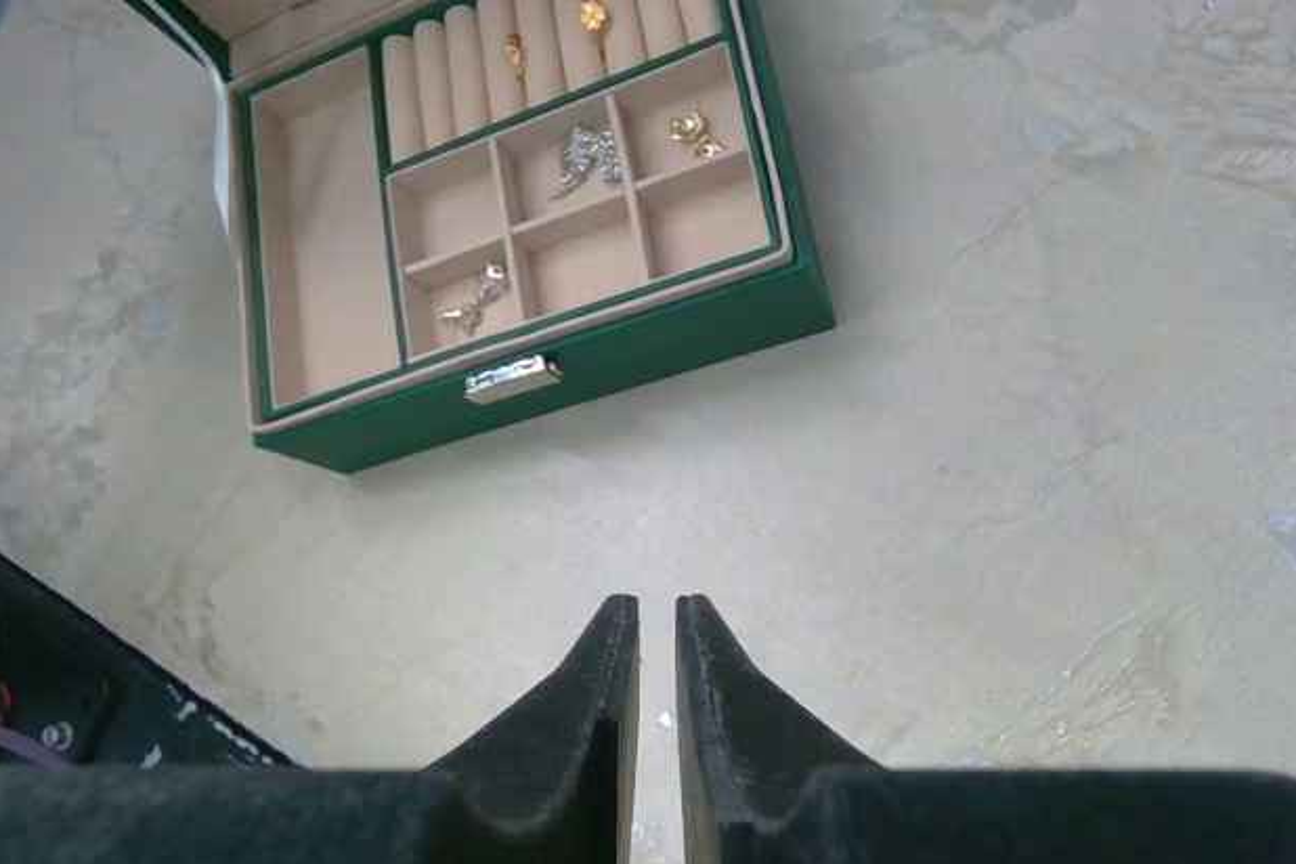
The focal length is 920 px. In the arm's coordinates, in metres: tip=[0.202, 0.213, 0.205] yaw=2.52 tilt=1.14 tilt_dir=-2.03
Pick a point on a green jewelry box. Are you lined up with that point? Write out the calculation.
Green jewelry box: pixel (495, 273)
Going straight down, the gripper lands at: (844, 669)
Error right in the image ≈ -0.119 m
Error up in the image ≈ 0.151 m
Image right, in the arm's axes = (cos(yaw), sin(yaw)) = (cos(2.52), sin(2.52)) = (-0.813, 0.582)
Image up, in the arm's axes = (-sin(yaw), cos(yaw)) = (-0.582, -0.813)
Move = error right * image right + error up * image up = -0.119 * (-0.813, 0.582) + 0.151 * (-0.582, -0.813) = (0.009, -0.192) m
Goal = tip + move = (0.202, 0.213) + (0.009, -0.192) = (0.211, 0.021) m
Length of the move = sqrt(0.009^2 + (-0.192)^2) = 0.192 m
Lined up (within 0.02 m)? 0.192 >= 0.02, so no
